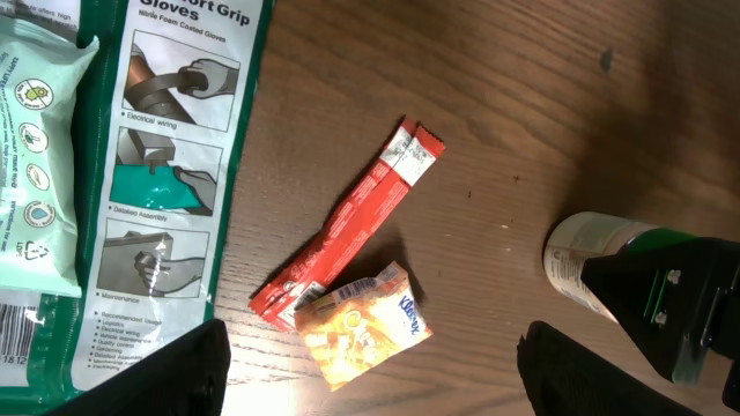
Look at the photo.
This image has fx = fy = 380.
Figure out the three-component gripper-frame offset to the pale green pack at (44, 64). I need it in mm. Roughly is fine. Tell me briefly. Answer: Shift 138mm left, 58mm up and 97mm forward.
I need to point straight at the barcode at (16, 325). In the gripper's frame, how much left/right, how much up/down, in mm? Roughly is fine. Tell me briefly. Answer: It's 182mm left and 65mm down.
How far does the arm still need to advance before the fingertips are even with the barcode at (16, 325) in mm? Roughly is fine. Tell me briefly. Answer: 74mm or so.
